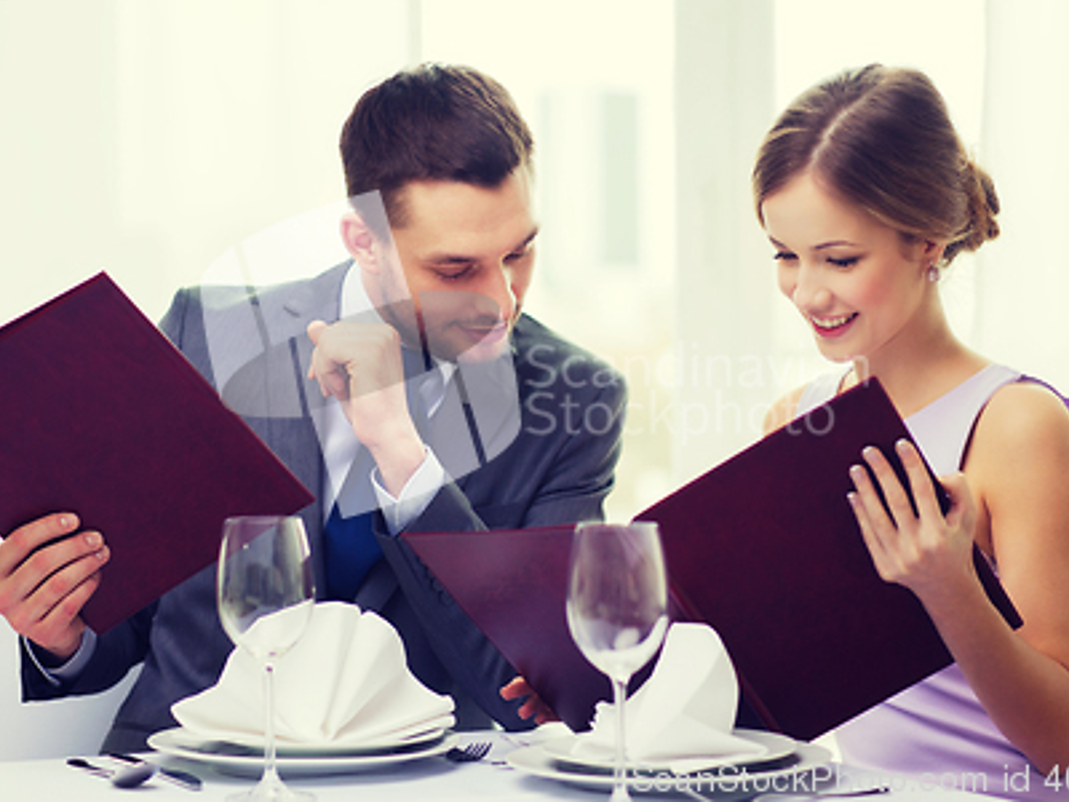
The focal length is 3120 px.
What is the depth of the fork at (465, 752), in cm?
280.3
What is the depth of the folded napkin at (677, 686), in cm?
267.1
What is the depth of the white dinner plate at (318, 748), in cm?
273.3
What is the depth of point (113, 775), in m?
2.66
